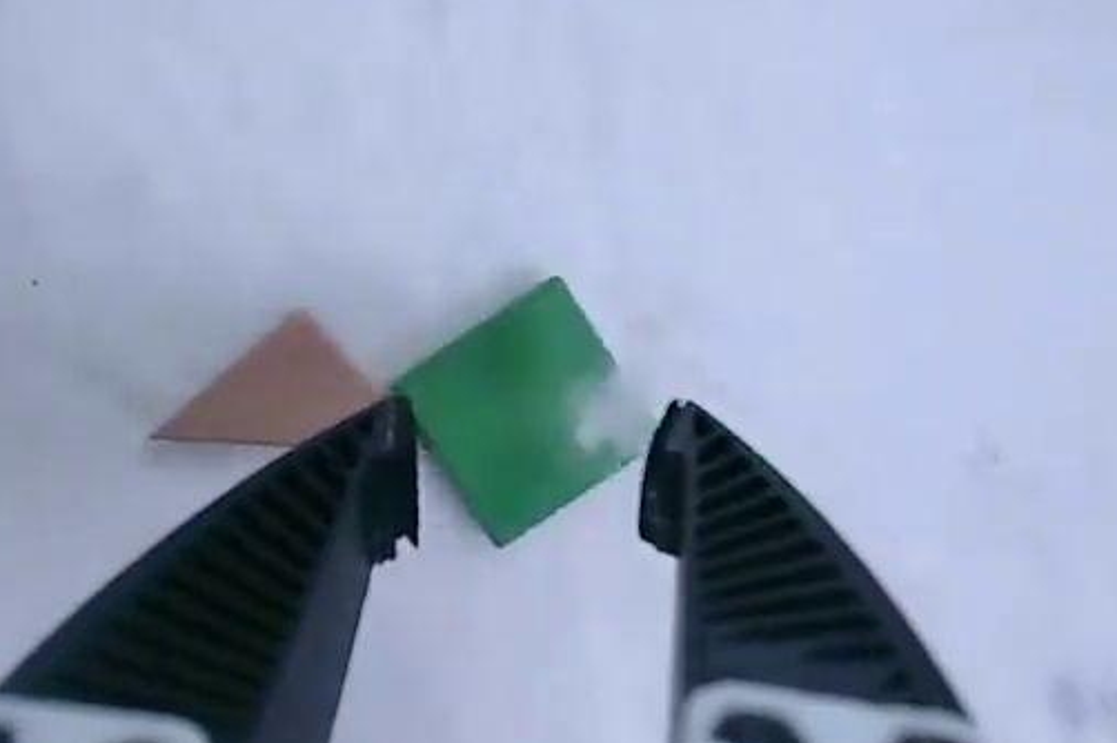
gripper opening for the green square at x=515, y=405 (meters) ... 0.04
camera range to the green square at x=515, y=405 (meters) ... 0.18
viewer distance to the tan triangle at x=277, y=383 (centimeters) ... 18
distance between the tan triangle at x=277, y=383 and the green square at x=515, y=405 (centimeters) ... 4
